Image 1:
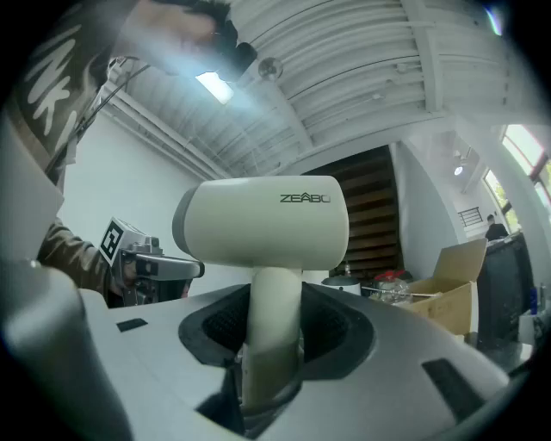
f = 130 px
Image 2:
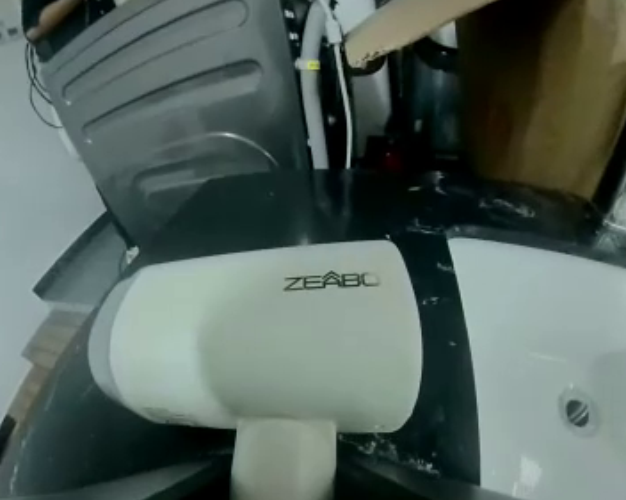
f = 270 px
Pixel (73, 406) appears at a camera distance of 114 mm.
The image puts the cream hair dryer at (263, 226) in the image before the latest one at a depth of 81 mm.
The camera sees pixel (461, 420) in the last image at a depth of 107 mm.
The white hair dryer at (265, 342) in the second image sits 73 mm from the camera.
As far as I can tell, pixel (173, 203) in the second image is 551 mm from the camera.
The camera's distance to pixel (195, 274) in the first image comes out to 160 mm.
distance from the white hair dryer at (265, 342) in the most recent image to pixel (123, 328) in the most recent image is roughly 54 mm
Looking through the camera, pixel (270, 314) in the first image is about 75 mm away.
